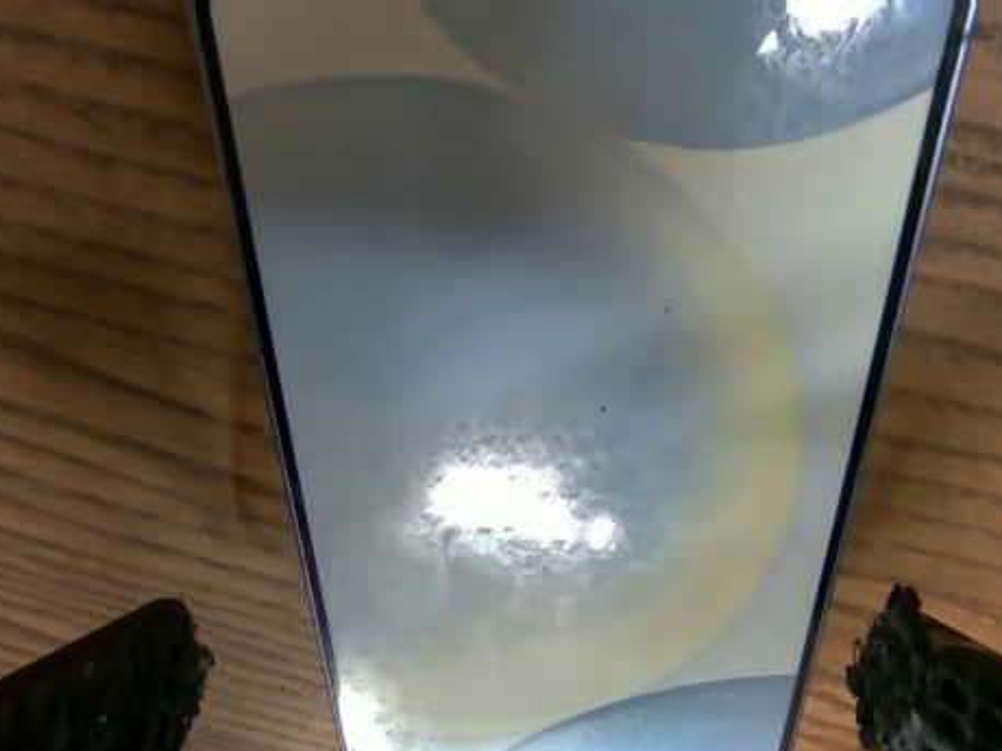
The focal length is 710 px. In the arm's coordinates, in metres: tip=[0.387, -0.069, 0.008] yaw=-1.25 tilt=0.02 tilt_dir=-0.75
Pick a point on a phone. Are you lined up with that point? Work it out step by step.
Phone: pixel (582, 194)
Where the gripper would land: (537, 591)
Offset right in the picture ≈ 0.005 m
Offset up in the picture ≈ 0.056 m
Picture right, in the arm's axes = (cos(yaw), sin(yaw)) = (cos(-1.25), sin(-1.25)) = (0.315, -0.949)
Picture up, in the arm's axes = (-sin(yaw), cos(yaw)) = (0.949, 0.315)
Move = offset right × picture right + offset up × picture up = 0.005 × (0.315, -0.949) + 0.056 × (0.949, 0.315) = (0.055, 0.013) m
Target = tip + move = (0.387, -0.069) + (0.055, 0.013) = (0.442, -0.056) m
Length of the move = √(0.055² + 0.013²) = 0.057 m
Lined up (within 0.02 m)? 0.057 ≥ 0.02, so no
